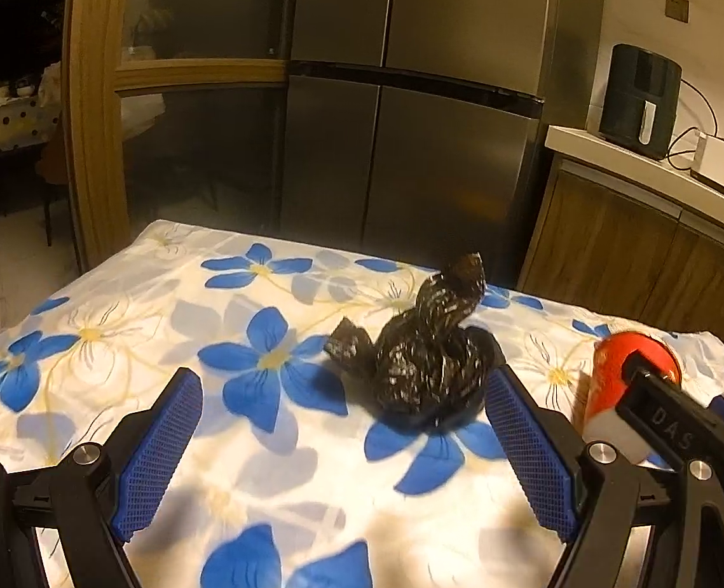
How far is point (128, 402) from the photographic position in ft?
0.635

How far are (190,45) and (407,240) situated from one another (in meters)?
0.780

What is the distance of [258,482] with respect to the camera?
0.174 metres

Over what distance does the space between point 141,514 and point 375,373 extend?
0.166m

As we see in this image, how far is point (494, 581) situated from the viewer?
0.465 feet

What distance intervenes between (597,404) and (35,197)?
8.998ft

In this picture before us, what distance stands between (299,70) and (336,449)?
1042 mm

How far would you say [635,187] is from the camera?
647 millimetres

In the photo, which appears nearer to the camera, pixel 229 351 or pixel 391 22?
pixel 229 351

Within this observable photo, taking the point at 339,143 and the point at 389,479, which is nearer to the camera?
the point at 389,479

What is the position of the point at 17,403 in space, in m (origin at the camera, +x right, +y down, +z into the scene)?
(-0.207, 0.071, 0.163)

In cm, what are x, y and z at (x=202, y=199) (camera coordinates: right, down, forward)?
(-48.6, -28.7, 110.6)

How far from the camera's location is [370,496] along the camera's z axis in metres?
0.180

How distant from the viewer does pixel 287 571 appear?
0.137m

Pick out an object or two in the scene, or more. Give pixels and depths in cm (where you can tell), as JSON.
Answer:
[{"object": "crumpled black plastic bag", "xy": [425, 358], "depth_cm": 22.0}, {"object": "cup", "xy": [612, 380], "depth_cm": 20.5}, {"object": "steel fridge", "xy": [409, 47], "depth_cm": 71.9}, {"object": "glass cabinet", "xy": [193, 15]}, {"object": "flowered tablecloth", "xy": [104, 339], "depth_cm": 23.2}]

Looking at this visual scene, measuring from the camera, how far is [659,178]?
593 millimetres

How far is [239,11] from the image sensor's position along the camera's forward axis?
34.51 inches

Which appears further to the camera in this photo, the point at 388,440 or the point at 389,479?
the point at 388,440
